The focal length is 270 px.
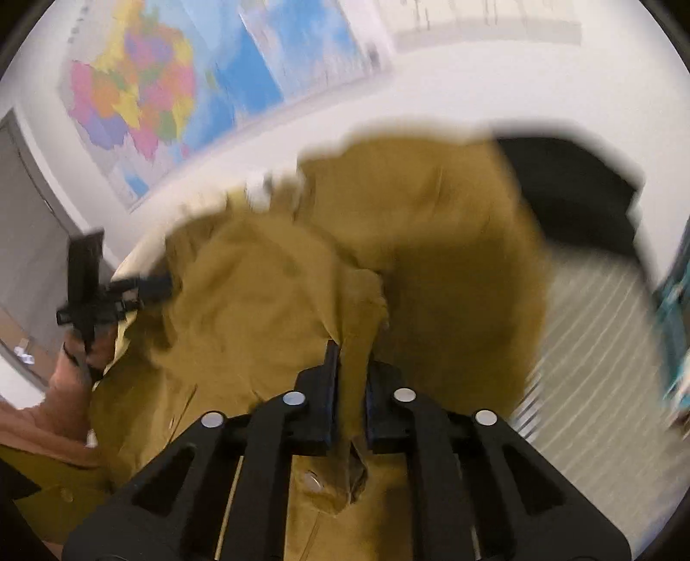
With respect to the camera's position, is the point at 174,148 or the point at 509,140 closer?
the point at 509,140

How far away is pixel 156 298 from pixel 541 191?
1.433ft

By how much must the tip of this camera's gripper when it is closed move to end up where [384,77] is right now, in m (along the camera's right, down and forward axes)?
(0.047, -0.306, 0.146)

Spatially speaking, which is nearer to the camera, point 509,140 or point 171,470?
point 171,470

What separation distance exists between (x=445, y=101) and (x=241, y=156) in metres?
0.361

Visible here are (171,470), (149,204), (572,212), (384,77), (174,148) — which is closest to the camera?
(171,470)

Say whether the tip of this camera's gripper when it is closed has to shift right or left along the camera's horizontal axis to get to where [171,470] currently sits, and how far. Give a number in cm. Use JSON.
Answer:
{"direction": "left", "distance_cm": 4.6}

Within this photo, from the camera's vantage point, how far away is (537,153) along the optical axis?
0.686 ft

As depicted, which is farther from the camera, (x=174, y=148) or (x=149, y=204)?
(x=149, y=204)

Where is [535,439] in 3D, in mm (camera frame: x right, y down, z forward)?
(119, 100, 114)

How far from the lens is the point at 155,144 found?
439 mm

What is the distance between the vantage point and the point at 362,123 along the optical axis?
337mm

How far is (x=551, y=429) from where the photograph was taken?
112 mm

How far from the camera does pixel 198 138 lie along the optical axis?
0.412 metres

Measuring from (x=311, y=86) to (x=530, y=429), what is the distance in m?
0.451

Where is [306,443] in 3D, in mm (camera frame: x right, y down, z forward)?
(-11, 44, 62)

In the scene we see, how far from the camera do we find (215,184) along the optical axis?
0.497 metres

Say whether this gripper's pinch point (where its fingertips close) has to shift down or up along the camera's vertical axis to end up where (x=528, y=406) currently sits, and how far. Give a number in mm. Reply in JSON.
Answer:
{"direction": "down", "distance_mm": 46}

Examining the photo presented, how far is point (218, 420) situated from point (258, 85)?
436mm

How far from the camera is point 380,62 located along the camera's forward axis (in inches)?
10.19

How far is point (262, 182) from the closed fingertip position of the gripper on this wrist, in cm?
42.7

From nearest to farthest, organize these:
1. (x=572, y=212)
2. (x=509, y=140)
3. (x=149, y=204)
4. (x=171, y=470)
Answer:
(x=171, y=470)
(x=572, y=212)
(x=509, y=140)
(x=149, y=204)

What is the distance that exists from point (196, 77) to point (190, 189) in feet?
0.935

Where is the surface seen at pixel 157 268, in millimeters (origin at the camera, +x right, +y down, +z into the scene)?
(-323, -20, 367)

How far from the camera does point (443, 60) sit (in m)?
0.233

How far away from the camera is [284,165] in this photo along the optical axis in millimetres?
426
